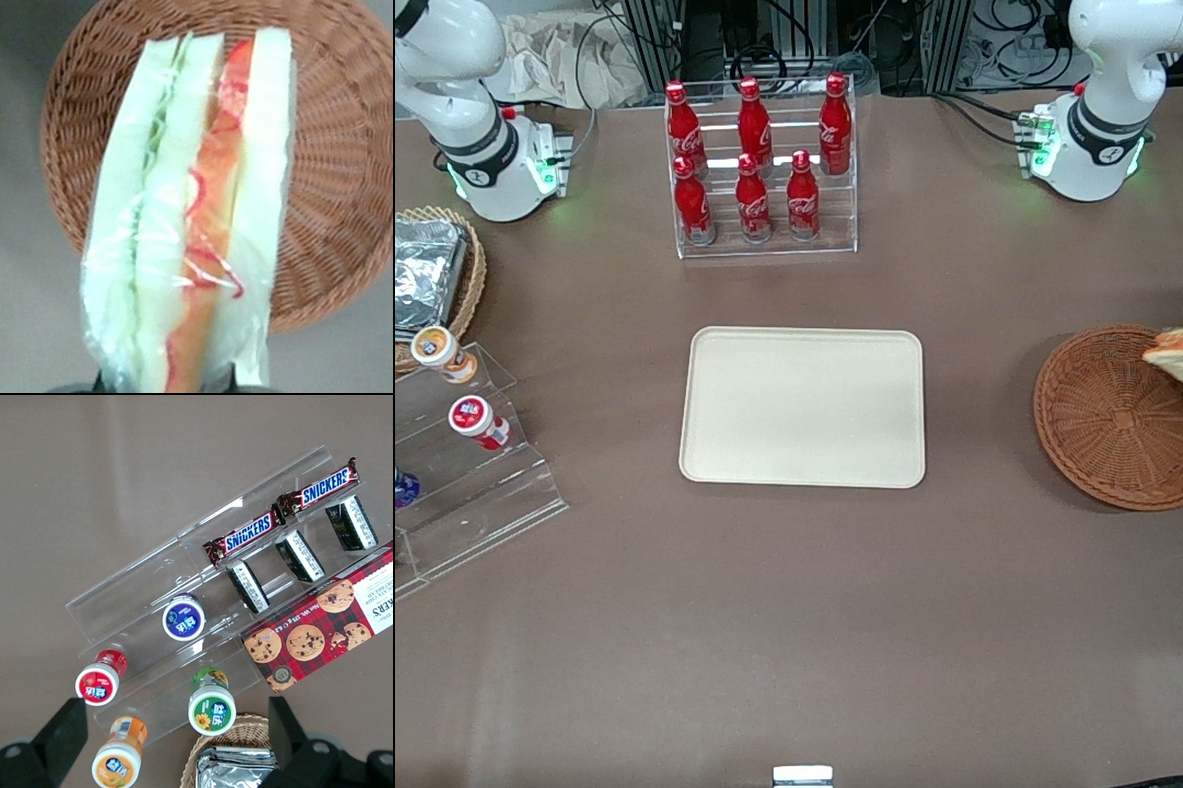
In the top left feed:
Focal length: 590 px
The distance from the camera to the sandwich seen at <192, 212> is 14.1 cm.
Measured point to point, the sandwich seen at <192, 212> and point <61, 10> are 40.3 cm apart.
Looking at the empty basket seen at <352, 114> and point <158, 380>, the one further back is the empty basket seen at <352, 114>.
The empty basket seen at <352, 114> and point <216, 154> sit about 32.6 cm from each other.
